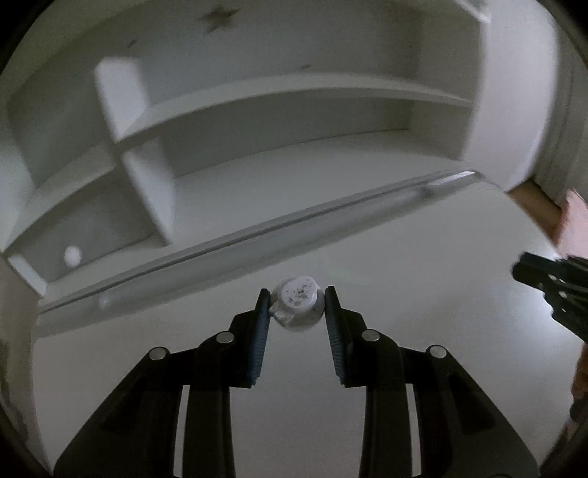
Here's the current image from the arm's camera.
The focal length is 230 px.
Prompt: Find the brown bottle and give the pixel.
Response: I'd need a view that shows the brown bottle, and this one doesn't.

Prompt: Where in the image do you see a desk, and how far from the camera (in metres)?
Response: column 423, row 294, 0.167 metres

